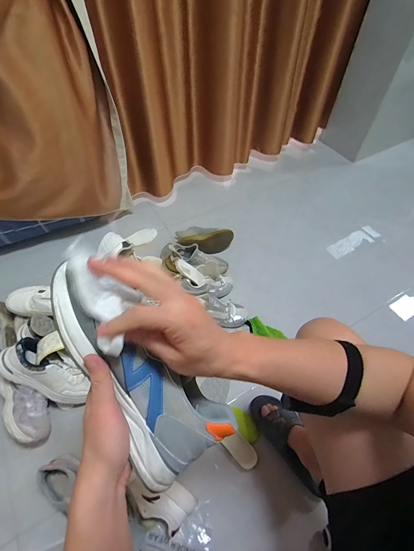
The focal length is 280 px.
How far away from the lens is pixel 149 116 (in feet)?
3.789

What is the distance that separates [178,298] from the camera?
0.293m

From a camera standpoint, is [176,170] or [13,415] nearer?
[13,415]

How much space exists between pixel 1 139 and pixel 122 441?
98.9 cm

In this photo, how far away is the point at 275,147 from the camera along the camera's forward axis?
5.689ft

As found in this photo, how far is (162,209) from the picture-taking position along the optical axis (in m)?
1.505

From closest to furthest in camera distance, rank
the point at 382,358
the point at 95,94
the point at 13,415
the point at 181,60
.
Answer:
1. the point at 382,358
2. the point at 13,415
3. the point at 95,94
4. the point at 181,60

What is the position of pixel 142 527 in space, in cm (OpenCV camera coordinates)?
(-16.7, 65.2, 72.4)

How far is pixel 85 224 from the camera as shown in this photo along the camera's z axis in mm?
1438

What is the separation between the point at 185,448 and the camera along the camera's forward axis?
1.066 feet

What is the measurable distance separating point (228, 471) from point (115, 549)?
25.45 inches

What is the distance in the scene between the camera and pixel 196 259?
1141mm

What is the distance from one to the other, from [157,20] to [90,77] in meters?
0.340

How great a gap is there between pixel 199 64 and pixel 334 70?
0.730 meters

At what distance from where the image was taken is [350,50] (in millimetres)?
1472

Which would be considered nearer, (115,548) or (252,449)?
(115,548)

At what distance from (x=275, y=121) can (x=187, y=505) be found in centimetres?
175.1

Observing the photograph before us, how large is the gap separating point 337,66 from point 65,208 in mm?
1493

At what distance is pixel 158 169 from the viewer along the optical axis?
1.371 meters

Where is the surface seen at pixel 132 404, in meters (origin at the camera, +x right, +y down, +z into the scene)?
(-0.083, 0.143, 0.312)

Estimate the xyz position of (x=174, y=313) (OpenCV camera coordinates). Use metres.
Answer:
(-0.032, 0.037, 0.274)

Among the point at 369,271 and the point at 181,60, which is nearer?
the point at 181,60

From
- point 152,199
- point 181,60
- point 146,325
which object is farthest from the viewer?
point 152,199
